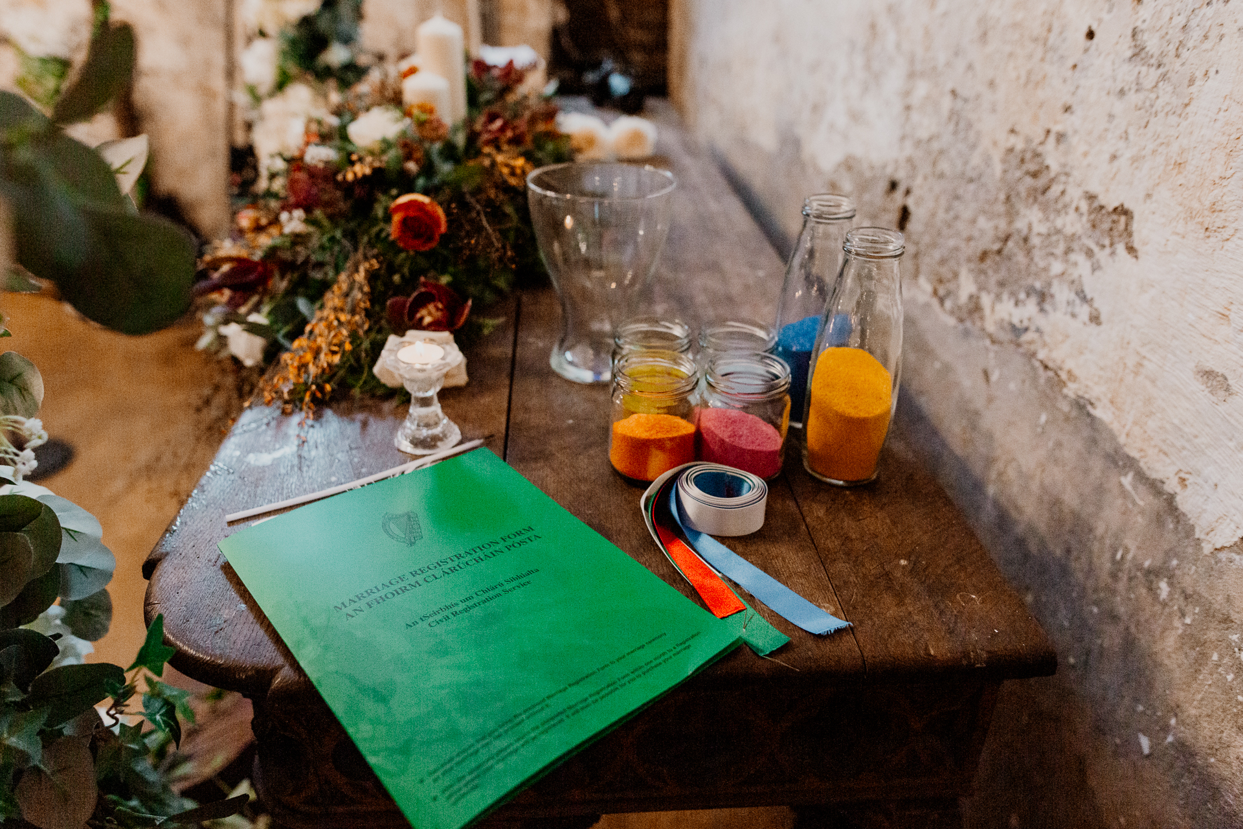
1. For my lab report, what is the width of the floral arrangement near 374,220? (in centimeters)
The floral arrangement near 374,220 is approximately 38 centimetres in width.
2. Test: the glass jar near 855,362 width greater than 4 centimetres? (Y/N)
Y
3. Could you tell me how long the clear glass goblet near 597,251 is in the real world? (in centimeters)
The true length of the clear glass goblet near 597,251, not its pixel size, is 18 centimetres.
